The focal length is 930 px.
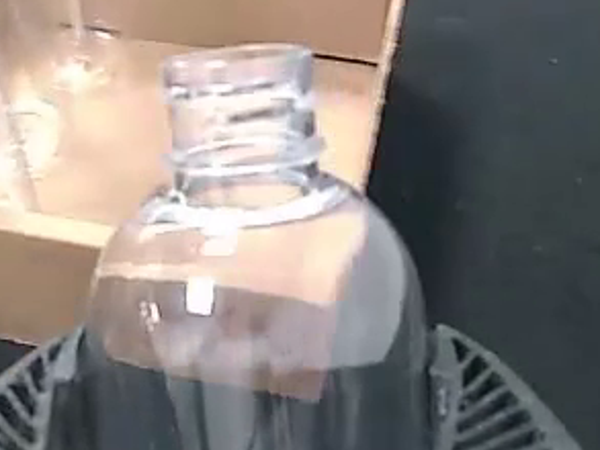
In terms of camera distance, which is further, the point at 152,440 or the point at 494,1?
the point at 494,1

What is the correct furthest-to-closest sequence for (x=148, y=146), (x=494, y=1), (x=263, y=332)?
1. (x=494, y=1)
2. (x=148, y=146)
3. (x=263, y=332)

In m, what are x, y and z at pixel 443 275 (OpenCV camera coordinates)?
(0.041, 0.014, 0.274)

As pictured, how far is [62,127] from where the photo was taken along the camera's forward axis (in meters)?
0.304

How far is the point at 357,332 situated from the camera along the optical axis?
10.7 centimetres

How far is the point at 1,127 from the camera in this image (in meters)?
0.247

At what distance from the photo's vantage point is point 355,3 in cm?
31.4

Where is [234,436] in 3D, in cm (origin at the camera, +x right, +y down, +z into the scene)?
(-0.7, 2.4, 10.6)

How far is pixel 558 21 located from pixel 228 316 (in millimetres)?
279

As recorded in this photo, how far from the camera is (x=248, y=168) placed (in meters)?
0.104

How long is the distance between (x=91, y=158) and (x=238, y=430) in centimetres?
20.6

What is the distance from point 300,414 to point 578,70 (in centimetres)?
25.7

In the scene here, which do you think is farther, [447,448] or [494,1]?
[494,1]

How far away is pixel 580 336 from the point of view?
10.31 inches

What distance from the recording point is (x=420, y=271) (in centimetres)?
27.5

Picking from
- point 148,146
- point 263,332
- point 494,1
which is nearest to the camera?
point 263,332

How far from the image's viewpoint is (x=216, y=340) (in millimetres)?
104

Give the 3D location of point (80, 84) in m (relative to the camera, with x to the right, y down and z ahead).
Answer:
(-0.076, -0.048, 0.315)

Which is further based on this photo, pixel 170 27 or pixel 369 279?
pixel 170 27

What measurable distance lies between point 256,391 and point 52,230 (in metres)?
0.132

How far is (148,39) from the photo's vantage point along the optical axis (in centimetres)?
33.4
